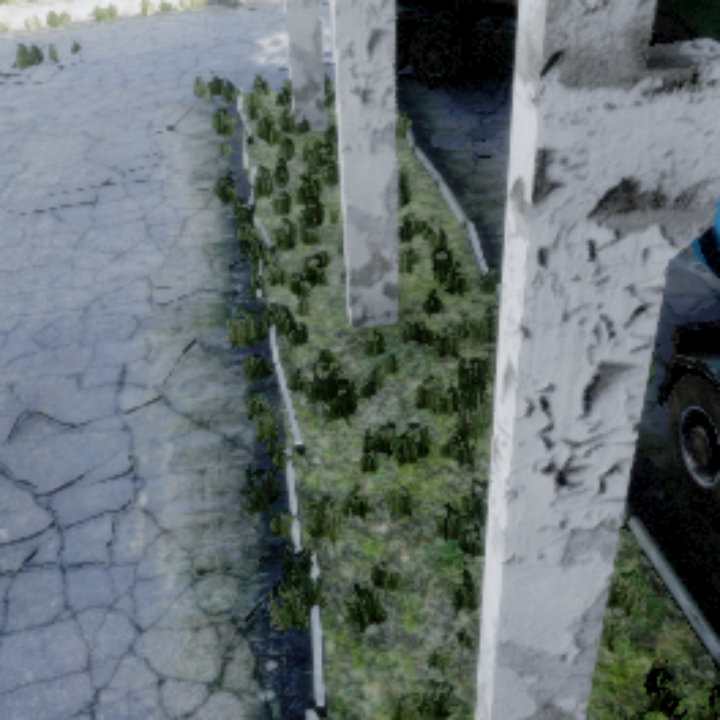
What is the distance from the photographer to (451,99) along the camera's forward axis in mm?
17624

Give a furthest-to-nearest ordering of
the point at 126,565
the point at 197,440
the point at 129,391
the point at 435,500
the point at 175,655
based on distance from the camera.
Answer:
1. the point at 129,391
2. the point at 197,440
3. the point at 435,500
4. the point at 126,565
5. the point at 175,655

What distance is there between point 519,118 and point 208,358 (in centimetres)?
746

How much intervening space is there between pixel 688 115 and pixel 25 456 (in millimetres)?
7612

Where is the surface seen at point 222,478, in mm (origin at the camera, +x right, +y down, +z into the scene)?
(-1438, 1211, 8784)

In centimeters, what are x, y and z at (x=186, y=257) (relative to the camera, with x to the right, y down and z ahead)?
(-260, -151, 1266)

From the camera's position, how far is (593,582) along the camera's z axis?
196 inches

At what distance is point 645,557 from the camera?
787 cm

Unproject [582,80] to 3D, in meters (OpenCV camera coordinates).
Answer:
(0.79, -1.02, 3.34)

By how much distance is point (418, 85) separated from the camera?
1843 cm

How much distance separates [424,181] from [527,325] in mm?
10927

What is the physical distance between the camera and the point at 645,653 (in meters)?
7.08

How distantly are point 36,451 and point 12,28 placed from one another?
68.1ft

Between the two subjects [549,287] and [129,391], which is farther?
[129,391]

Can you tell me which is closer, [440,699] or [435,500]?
[440,699]

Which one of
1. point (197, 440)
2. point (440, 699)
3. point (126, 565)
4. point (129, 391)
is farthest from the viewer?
point (129, 391)

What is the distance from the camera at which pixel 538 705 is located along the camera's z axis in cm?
558

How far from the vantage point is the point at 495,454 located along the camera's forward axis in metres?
4.66

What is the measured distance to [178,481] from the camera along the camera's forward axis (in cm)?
877

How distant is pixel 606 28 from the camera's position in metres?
3.25

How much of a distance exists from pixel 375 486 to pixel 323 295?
3.73 meters

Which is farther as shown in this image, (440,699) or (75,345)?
(75,345)

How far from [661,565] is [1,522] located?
6.02 meters
